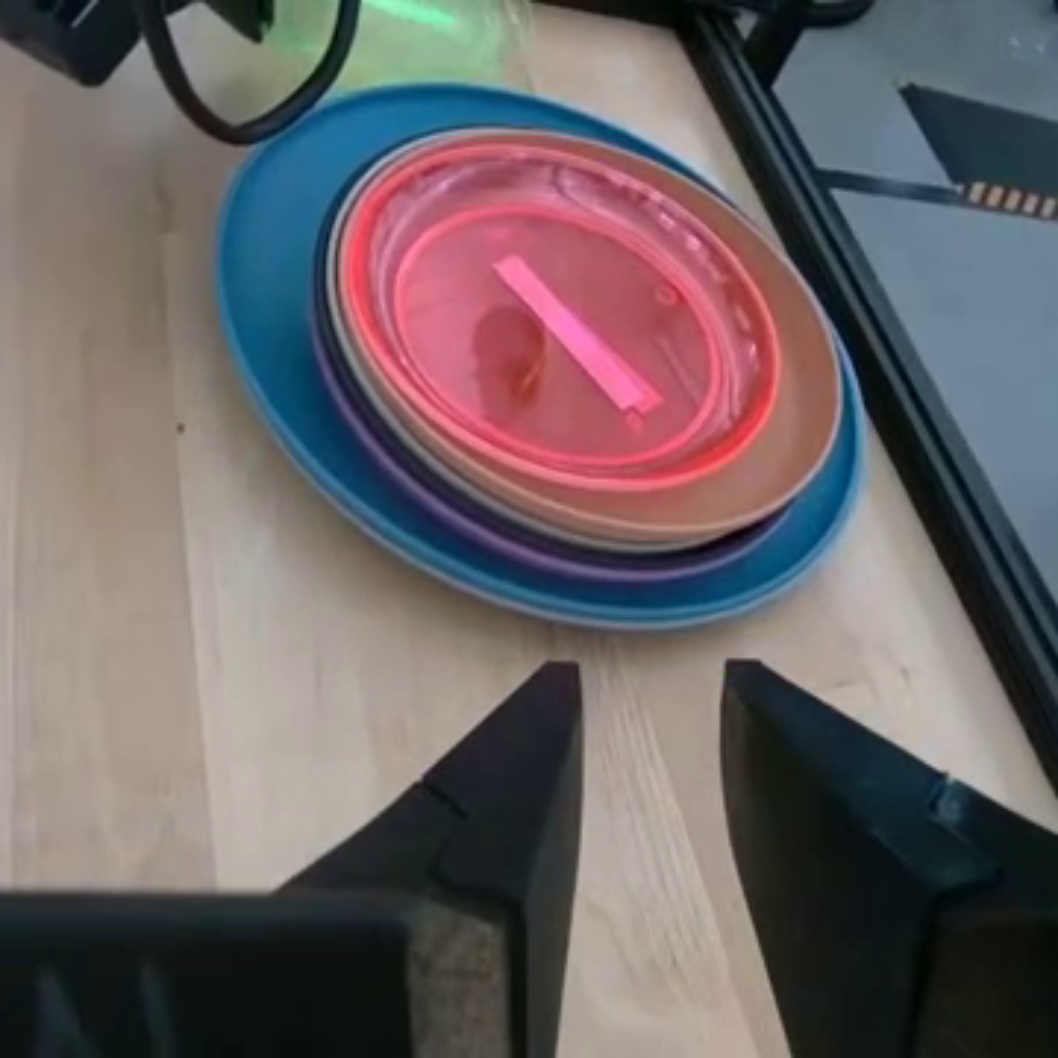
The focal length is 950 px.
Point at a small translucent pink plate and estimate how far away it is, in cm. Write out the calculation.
Location: (551, 324)
Edge pixels: (351, 212), (764, 418)
Size in pixels = sqrt((764 - 351)^2 + (418 - 212)^2) = 462 px
Physical size ≈ 15.9 cm
Distance from the camera = focal length * physical size / size in pixels = 950 * 15.9 / 462 = 32.7 cm
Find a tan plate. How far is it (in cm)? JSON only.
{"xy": [768, 442], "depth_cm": 33.9}
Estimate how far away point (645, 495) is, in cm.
30.3
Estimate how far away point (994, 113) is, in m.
2.77
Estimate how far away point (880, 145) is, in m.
2.45
